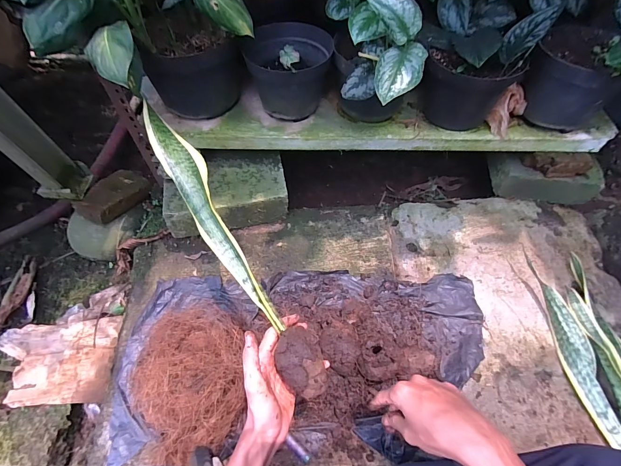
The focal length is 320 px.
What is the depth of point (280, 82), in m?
0.573
